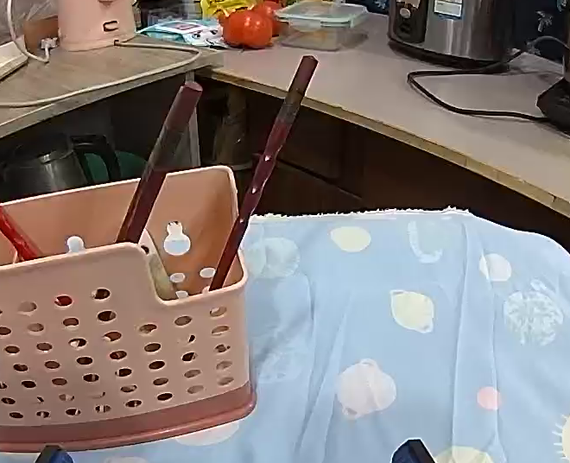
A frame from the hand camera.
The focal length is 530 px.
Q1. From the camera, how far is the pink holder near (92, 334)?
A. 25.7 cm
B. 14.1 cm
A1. A. 25.7 cm

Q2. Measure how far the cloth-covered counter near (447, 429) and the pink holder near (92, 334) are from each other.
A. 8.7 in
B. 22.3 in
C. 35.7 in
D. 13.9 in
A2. A. 8.7 in

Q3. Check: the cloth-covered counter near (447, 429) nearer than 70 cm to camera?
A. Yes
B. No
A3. A. Yes

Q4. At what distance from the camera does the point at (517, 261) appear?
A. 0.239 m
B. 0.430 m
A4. B. 0.430 m

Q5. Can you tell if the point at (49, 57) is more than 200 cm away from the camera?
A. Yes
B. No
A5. B. No

